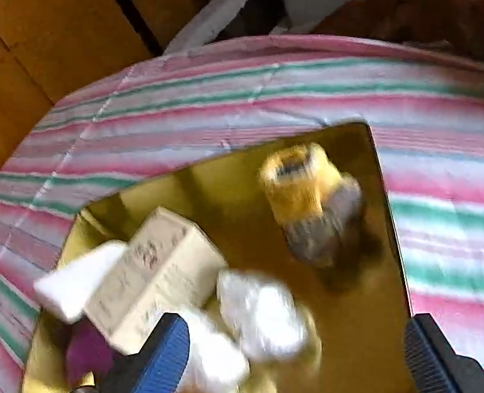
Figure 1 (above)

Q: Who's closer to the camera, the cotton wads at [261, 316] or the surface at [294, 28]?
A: The cotton wads at [261, 316].
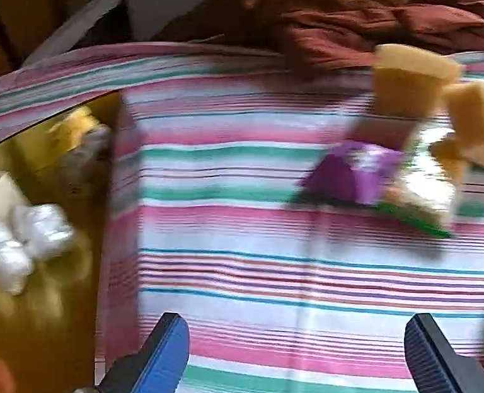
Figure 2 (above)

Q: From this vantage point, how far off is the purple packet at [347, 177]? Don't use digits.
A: Two hundred thirty-five millimetres.
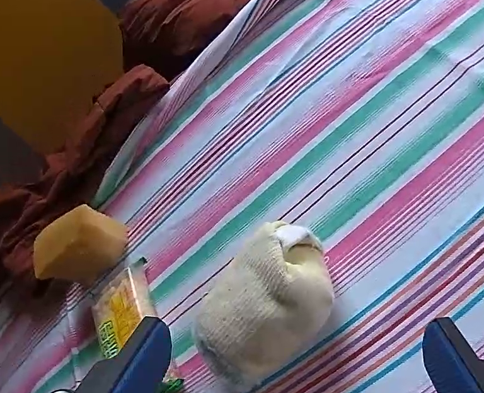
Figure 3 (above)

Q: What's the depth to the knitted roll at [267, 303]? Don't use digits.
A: One hundred fifty-five millimetres.
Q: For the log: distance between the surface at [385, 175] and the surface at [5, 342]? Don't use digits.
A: Four hundred sixty-nine millimetres.
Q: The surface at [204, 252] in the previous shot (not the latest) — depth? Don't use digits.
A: Two hundred fifty-two millimetres.
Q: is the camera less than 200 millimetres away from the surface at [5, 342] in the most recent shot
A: Nope.
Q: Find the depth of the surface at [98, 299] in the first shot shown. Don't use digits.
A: Two hundred forty-nine millimetres.
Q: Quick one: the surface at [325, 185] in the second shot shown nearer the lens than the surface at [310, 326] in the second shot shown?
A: Nope.
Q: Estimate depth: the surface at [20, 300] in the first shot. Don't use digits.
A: Three hundred seventy-five millimetres.
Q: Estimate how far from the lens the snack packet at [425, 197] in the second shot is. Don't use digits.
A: Two hundred eighteen millimetres.
